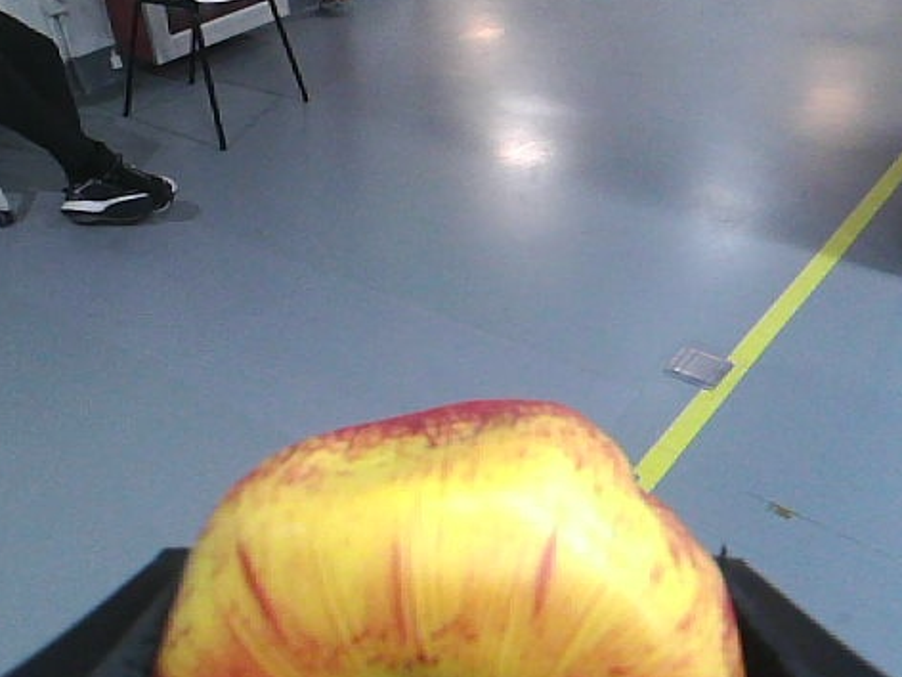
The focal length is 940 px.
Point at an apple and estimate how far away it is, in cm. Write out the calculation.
Pixel: (450, 666)
Endpoints: (165, 637), (738, 637)
Size in pixels = 738 - 165 = 573 px
Actual size ≈ 5.8 cm
Distance = focal length × actual size / size in pixels = 940 × 5.8 / 573 = 9.5 cm
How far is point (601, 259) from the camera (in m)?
2.462
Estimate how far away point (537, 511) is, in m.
0.091
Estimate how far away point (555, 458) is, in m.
0.096
